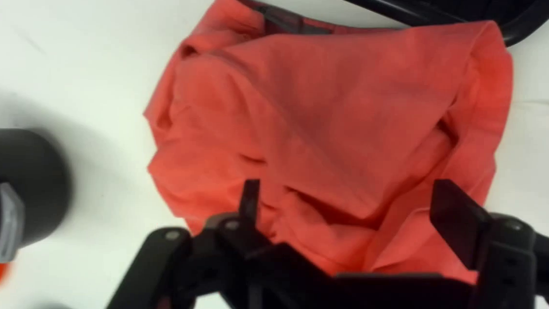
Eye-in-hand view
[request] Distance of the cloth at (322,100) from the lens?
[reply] approximately 224 mm
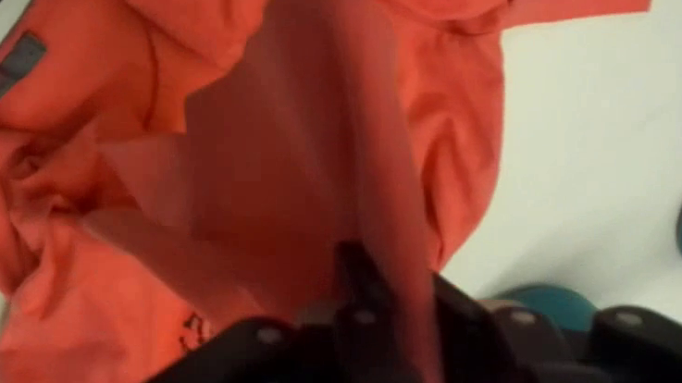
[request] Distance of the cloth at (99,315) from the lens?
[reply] approximately 331 mm
